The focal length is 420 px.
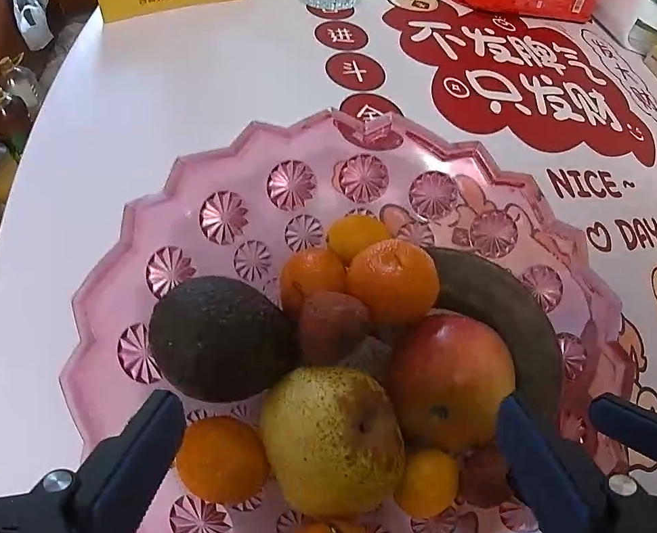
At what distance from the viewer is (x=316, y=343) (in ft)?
0.59

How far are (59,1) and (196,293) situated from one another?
2.19 m

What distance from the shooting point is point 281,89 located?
344mm

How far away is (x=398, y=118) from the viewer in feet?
0.77

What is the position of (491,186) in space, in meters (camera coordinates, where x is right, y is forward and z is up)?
(0.097, 0.233, 0.049)

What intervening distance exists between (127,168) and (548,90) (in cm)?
43.9

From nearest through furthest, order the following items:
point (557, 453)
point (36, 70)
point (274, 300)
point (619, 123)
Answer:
1. point (557, 453)
2. point (274, 300)
3. point (619, 123)
4. point (36, 70)

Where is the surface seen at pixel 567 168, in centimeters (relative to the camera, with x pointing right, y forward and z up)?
(22.6, 34.2, 9.6)

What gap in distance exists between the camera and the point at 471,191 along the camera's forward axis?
0.24 m

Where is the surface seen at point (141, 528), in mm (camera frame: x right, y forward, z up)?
(-78, 135, -107)

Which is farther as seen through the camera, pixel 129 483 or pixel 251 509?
pixel 251 509

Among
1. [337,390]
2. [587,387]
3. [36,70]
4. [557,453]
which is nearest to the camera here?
[557,453]

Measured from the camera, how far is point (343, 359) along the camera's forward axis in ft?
0.61

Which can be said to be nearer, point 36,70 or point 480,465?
point 480,465

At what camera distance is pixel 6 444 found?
0.19 meters

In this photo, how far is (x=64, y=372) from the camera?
0.504ft

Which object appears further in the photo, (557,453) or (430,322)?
(430,322)

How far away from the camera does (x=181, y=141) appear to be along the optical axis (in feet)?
1.01

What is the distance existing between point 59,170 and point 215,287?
0.22 meters

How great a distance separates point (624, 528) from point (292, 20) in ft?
1.60

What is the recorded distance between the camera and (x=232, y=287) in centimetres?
18.0

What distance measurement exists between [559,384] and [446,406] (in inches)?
2.57

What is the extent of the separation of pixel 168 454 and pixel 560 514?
0.10 metres
